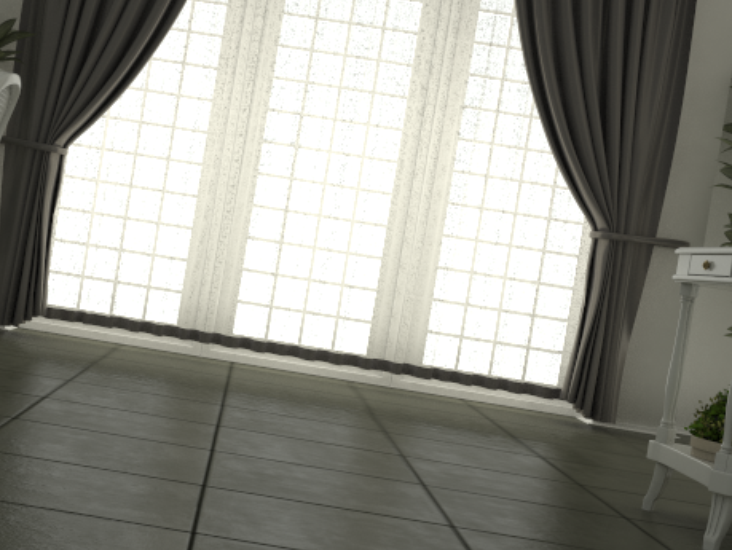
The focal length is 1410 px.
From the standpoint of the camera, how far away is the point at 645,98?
6.97m

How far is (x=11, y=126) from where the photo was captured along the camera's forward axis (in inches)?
268

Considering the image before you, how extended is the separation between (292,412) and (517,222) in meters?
2.14

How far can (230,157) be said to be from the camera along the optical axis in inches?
277

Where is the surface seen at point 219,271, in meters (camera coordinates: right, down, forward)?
(-0.73, -0.02, 6.97)

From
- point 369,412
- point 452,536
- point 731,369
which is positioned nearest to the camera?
point 452,536

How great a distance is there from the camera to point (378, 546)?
3077 mm

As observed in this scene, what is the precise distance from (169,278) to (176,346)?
0.51 m

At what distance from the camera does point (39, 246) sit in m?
6.69

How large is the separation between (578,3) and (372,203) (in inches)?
54.7

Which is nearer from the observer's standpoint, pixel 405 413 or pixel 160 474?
pixel 160 474

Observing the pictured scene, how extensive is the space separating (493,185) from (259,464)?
3.47 metres

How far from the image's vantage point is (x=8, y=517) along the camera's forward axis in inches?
106

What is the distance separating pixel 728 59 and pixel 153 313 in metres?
3.13

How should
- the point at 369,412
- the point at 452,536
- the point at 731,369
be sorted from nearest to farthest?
the point at 452,536 → the point at 369,412 → the point at 731,369

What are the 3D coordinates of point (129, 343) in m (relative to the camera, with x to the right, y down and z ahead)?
(-1.23, 0.36, 7.28)

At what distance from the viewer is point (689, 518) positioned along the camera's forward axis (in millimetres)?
4371

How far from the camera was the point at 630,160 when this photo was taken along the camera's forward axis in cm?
694

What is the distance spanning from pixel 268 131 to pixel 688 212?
83.9 inches

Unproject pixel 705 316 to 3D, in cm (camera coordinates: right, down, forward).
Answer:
(175, 21, 757)

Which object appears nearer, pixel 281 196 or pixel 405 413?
pixel 405 413

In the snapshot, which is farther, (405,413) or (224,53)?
(224,53)

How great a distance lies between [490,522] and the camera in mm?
3660
